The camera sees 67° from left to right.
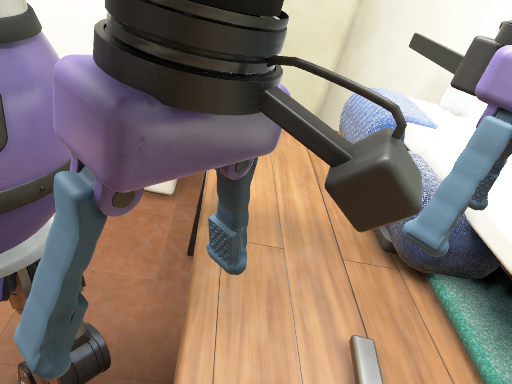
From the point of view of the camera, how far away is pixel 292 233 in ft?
2.777

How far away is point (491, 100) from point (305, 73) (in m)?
2.586

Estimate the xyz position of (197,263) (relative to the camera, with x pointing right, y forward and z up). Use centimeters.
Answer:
(-10.6, 69.6, -13.0)

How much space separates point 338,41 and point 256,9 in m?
2.701

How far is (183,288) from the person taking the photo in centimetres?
154.8

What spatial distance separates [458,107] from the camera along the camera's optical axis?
4.233 ft

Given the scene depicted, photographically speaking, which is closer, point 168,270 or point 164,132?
point 164,132

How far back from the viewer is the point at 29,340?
16.2cm

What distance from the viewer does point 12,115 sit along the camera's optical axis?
43.1cm

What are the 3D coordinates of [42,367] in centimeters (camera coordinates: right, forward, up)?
(-9.0, 16.2, -7.4)

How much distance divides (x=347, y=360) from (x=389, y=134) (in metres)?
0.564

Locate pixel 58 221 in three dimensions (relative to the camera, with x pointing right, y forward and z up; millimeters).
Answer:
(-77, 149, -11)

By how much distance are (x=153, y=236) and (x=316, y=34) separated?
1.722 m

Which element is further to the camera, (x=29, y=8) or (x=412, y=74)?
(x=412, y=74)

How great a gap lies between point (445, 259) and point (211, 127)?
749mm

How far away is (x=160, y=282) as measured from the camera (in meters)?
1.544

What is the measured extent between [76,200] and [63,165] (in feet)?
1.453

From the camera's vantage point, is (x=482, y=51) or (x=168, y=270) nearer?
(x=482, y=51)

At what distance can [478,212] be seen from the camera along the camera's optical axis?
2.363ft

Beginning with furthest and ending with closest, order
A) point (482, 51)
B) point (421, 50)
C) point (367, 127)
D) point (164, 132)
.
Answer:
point (421, 50)
point (367, 127)
point (482, 51)
point (164, 132)

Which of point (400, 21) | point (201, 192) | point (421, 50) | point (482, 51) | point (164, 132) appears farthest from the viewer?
point (400, 21)

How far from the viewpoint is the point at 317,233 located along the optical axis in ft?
2.858

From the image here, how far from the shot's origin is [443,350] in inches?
26.48
